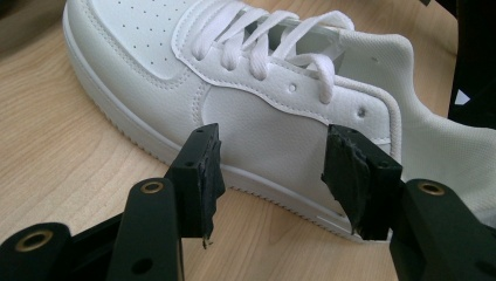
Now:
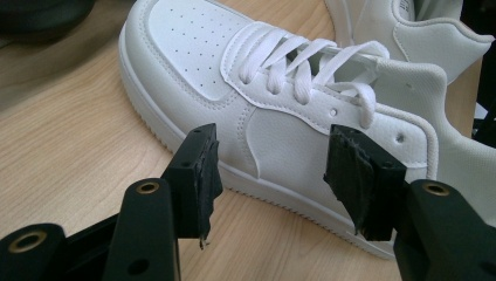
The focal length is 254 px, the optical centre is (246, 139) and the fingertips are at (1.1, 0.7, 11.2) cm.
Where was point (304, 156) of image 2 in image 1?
[266, 137]
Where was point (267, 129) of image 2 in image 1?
[224, 109]
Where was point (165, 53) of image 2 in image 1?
[111, 28]
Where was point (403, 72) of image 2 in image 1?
[367, 44]
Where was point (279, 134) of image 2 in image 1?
[236, 113]
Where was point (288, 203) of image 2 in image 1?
[256, 189]
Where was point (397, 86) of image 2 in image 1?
[363, 60]
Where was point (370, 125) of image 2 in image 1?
[330, 100]
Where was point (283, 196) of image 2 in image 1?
[251, 182]
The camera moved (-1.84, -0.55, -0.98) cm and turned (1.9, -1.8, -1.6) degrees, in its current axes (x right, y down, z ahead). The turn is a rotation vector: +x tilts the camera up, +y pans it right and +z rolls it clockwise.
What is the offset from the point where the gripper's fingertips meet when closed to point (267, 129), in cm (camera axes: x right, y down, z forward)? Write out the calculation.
Same point in image 1: (224, 109)
Lens distortion: small
With the camera's turn undone = (224, 109) rotated by (-1.9, 1.8, 1.6) degrees = (233, 117)
Disparity in x = 233 − 267 = -34 px
Pixels from centre = 233 − 246 = -13 px
Depth = (focal length × move right − pixels from centre × move ahead) / disparity = (254 × (-1.84) − (-13) × (-0.98)) / (-34) = (-467.36 − 12.74) / (-34) = -480.1 / (-34) = 14.1 cm
Right of the camera = (x − centre x) × depth / focal length = (267 − 246) × 14.1 / 254 = 1.2 cm
Down from the camera = (y − centre y) × depth / focal length = (129 − 139) × 14.1 / 254 = -0.6 cm
From the fingertips = (right, down, depth) − fingertips = (1.2, -0.6, 14.1) − (1.1, 0.7, 11.2) = (0.1, -1.3, 2.9) cm
If I closed now, would that point be between the fingertips? no
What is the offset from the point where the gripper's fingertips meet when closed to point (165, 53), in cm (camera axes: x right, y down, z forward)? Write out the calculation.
Same point in image 1: (111, 28)
Lens distortion: small
With the camera's turn undone = (111, 28) rotated by (-1.9, 1.8, 1.6) degrees = (126, 36)
Disparity in x = 126 − 165 = -39 px
Pixels from centre = 126 − 246 = -120 px
Depth = (focal length × move right − pixels from centre × move ahead) / disparity = (254 × (-1.84) − (-120) × (-0.98)) / (-39) = (-467.36 − 117.6) / (-39) = -584.96 / (-39) = 15.0 cm
Right of the camera = (x − centre x) × depth / focal length = (165 − 246) × 15.0 / 254 = -4.8 cm
Down from the camera = (y − centre y) × depth / focal length = (53 − 139) × 15.0 / 254 = -5.1 cm
From the fingertips = (right, down, depth) − fingertips = (-4.8, -5.1, 15.0) − (1.1, 0.7, 11.2) = (-5.9, -5.8, 3.8) cm
If I closed now, would that point be between the fingertips? no
